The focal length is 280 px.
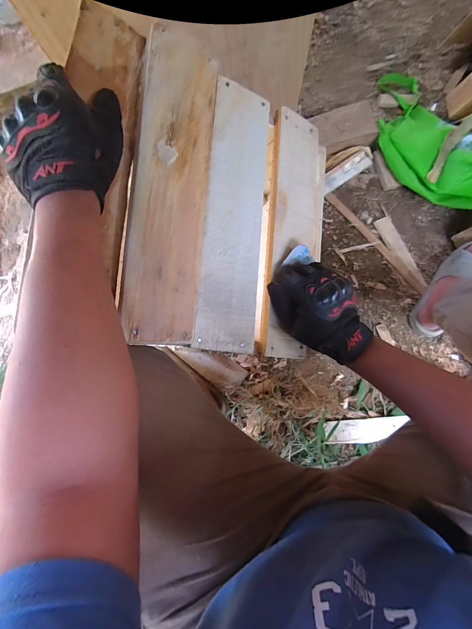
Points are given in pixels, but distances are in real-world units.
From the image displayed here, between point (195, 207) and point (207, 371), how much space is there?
1.737 feet

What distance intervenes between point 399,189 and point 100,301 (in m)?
0.939

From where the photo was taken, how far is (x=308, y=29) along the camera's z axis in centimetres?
52.8

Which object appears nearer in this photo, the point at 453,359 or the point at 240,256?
the point at 240,256

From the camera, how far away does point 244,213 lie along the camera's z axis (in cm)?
39.9

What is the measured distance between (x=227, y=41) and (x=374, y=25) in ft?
2.838

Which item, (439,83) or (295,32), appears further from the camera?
(439,83)

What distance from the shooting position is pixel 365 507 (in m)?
0.338

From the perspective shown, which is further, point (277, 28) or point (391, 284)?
point (391, 284)

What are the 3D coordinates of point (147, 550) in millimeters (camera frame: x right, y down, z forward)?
(-86, 231, 276)

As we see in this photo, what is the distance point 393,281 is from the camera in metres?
0.820

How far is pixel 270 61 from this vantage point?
570 mm

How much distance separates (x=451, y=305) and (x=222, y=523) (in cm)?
61.9

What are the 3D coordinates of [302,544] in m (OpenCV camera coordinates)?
(0.067, 0.232, 0.283)

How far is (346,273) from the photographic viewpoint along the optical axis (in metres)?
0.839

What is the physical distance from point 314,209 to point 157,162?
0.276 m

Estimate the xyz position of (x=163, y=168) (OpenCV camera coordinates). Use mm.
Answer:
(-84, -170, 327)

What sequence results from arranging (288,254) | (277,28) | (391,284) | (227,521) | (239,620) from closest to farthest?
(239,620), (227,521), (288,254), (277,28), (391,284)

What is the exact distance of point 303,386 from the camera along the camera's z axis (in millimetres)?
693

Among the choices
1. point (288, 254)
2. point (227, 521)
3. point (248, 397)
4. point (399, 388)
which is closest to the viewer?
point (227, 521)

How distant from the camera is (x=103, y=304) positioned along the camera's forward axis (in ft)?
0.818

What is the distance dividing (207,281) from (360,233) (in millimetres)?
667

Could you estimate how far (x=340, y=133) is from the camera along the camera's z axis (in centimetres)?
85.6
